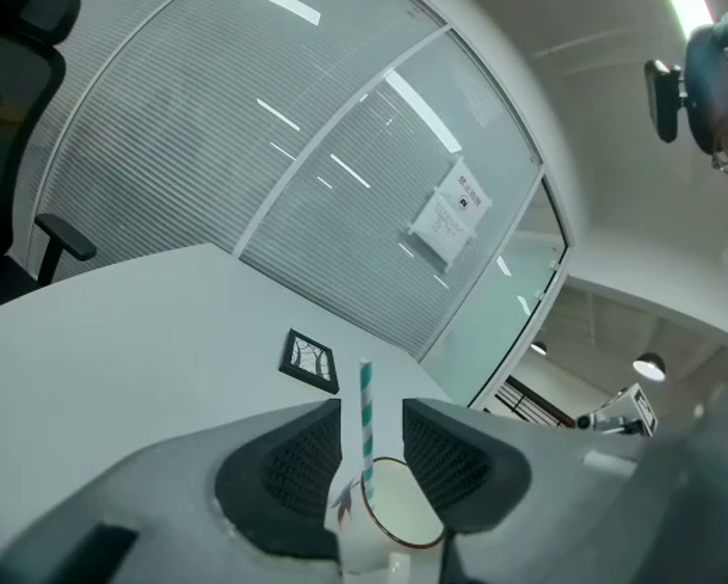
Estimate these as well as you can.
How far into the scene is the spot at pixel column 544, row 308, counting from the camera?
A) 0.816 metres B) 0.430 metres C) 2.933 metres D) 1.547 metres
D) 1.547 metres
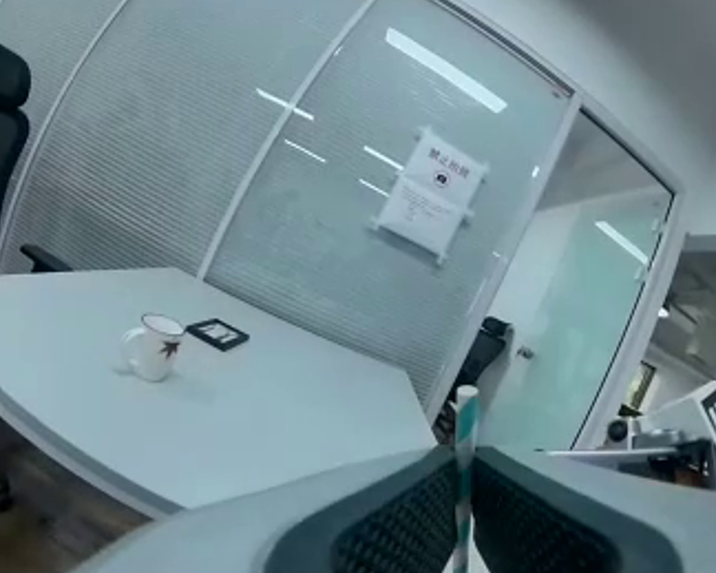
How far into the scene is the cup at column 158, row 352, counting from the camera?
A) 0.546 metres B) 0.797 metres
A) 0.546 metres
